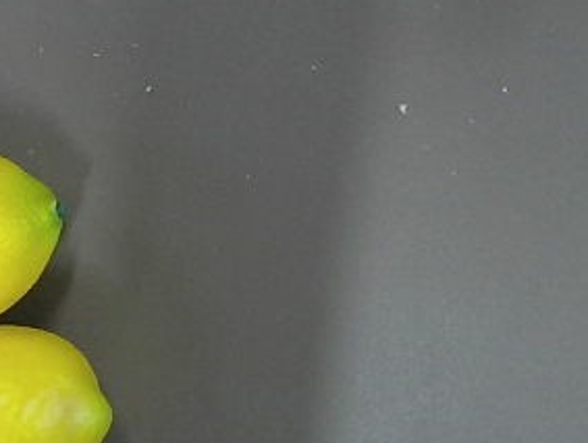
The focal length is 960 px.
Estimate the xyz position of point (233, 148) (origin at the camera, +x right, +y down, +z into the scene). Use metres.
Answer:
(-0.023, -0.028, 0.364)

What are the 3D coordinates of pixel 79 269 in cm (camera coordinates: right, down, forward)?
(-8.4, 1.9, 38.0)

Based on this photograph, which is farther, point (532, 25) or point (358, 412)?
point (358, 412)

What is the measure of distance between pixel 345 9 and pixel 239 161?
0.070 meters

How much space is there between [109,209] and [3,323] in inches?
2.54

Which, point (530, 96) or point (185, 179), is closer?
point (530, 96)

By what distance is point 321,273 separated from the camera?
0.365 metres

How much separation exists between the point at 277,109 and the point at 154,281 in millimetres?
83

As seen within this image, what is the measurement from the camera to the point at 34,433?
1.092 ft

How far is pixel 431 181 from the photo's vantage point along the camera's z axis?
0.354 metres

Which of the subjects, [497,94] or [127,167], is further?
[127,167]

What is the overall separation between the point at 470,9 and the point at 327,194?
0.086m

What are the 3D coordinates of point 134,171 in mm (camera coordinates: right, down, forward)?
(-62, -19, 371)

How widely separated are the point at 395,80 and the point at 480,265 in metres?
0.075

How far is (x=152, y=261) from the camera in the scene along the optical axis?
37.5 centimetres

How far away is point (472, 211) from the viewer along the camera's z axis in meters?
0.353

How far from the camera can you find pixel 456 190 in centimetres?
35.3

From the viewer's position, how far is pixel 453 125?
350 millimetres

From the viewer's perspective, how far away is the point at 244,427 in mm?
379

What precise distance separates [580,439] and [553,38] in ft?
0.481

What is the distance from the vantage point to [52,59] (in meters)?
0.370
